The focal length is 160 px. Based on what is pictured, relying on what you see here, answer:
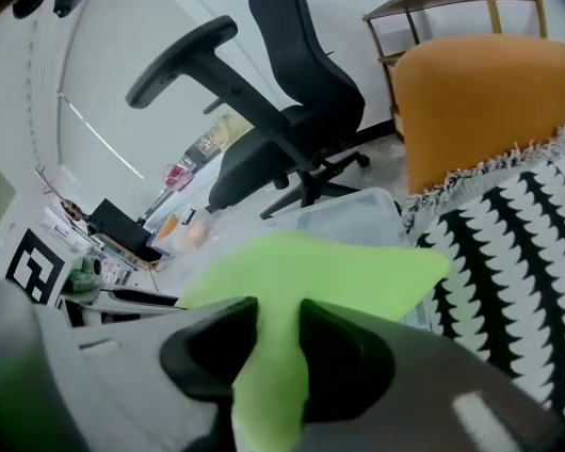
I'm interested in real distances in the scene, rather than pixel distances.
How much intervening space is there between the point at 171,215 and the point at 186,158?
68.7 cm

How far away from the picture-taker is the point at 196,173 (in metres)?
1.520

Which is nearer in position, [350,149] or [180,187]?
[350,149]

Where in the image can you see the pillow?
(321, 273)

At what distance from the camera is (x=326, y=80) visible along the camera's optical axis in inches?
13.08

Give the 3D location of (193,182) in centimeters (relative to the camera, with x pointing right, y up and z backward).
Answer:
(-86.5, 41.8, -141.7)

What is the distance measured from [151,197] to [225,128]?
1754 mm

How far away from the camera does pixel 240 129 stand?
97.1 cm

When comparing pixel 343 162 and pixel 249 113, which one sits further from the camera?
pixel 343 162

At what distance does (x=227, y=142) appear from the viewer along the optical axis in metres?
1.038

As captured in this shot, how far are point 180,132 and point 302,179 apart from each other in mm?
1267

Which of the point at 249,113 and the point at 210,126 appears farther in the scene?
the point at 210,126

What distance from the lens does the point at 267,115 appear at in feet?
0.893

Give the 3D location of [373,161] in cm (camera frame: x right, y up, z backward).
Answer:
(49.7, 34.8, -77.8)

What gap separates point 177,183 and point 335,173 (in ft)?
5.003

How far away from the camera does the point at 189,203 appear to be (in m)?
1.606

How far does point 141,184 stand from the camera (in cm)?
170.0

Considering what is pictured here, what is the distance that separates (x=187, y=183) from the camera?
58.59 inches
